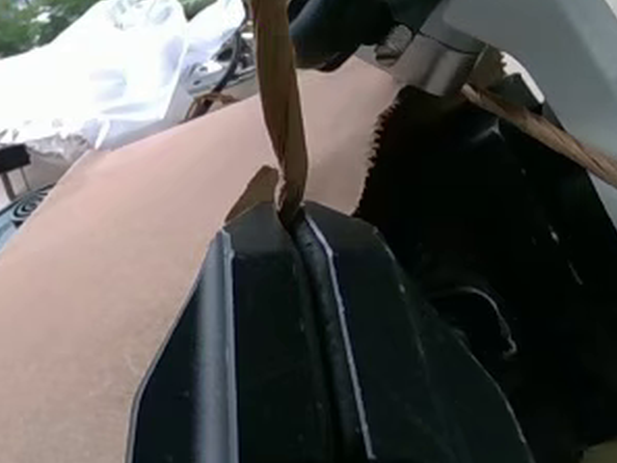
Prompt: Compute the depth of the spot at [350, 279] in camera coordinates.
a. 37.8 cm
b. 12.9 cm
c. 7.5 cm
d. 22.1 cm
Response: c

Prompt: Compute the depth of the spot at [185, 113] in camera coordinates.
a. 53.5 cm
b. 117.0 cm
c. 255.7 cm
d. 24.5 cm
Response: a

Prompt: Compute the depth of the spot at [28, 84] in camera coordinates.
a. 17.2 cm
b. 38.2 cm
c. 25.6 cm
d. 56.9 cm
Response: d

